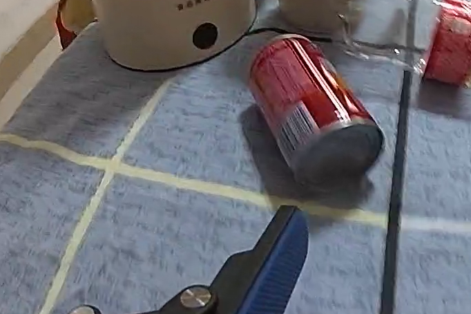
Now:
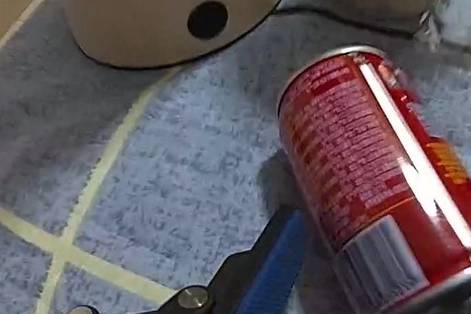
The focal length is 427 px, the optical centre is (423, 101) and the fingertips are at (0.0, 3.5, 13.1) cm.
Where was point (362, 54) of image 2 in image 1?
[295, 38]
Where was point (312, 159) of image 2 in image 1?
[266, 90]
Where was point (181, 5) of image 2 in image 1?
[188, 26]
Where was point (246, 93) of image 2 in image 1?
[230, 77]
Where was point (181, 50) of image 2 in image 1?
[188, 56]
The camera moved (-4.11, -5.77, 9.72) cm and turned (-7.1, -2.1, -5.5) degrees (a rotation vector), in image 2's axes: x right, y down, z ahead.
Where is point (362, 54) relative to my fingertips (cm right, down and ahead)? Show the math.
In image 1: (295, 38)
Lens distortion: small
Without the rotation = (295, 38) rotated by (7.1, 2.1, 5.5) degrees = (318, -28)
Parallax in y = -28 - 54 = -82 px
Pixels from centre = -28 - 101 = -129 px
Depth = (focal length × move down - pixels from centre × move ahead) / parallax = (427 × (-5.77) - (-129) × 9.72) / (-82) = (-2463.79 - (-1253.88)) / (-82) = -1209.91 / (-82) = 14.8 cm
Right of the camera = (x - centre x) × depth / focal length = (362 - 423) × 14.8 / 427 = -2.1 cm
Down from the camera = (y - centre y) × depth / focal length = (54 - 101) × 14.8 / 427 = -1.6 cm
Offset = (right, down, depth) - fingertips = (-2.1, -1.6, 14.8) - (0.0, 3.5, 13.1) = (-2.1, -5.1, 1.7) cm
Between the fingers? no
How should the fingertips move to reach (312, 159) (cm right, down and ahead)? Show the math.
In image 1: (266, 90)
Lens distortion: small
Without the rotation = (266, 90) rotated by (7.1, 2.1, 5.5) degrees = (286, 23)
Parallax in y = 23 - 159 = -136 px
Pixels from centre = 23 - 101 = -78 px
Depth = (focal length × move down - pixels from centre × move ahead) / parallax = (427 × (-5.77) - (-78) × 9.72) / (-136) = (-2463.79 - (-758.16)) / (-136) = -1705.63 / (-136) = 12.5 cm
Right of the camera ≈ -3.4 cm
Down from the camera ≈ 1.7 cm
Offset = (right, down, depth) - fingertips = (-3.4, 1.7, 12.5) - (0.0, 3.5, 13.1) = (-3.4, -1.8, -0.6) cm
Between the fingers? maybe
